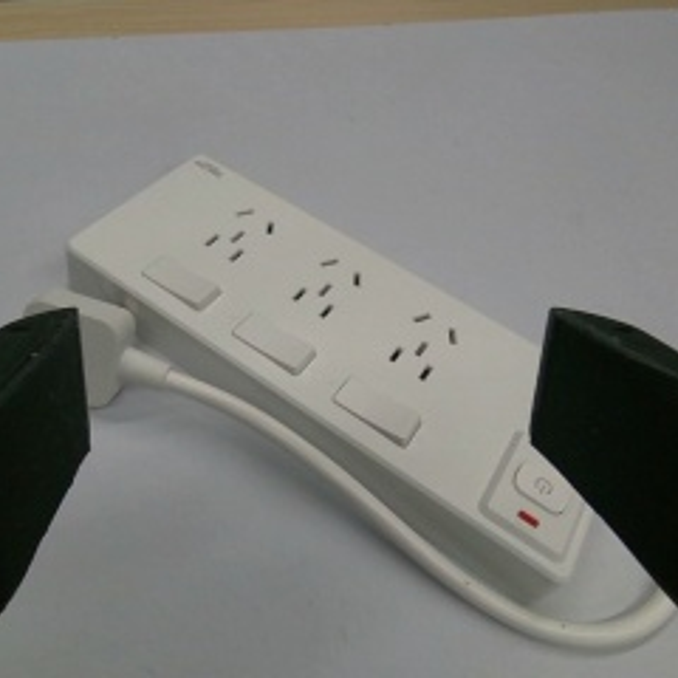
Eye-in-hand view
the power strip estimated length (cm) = 21
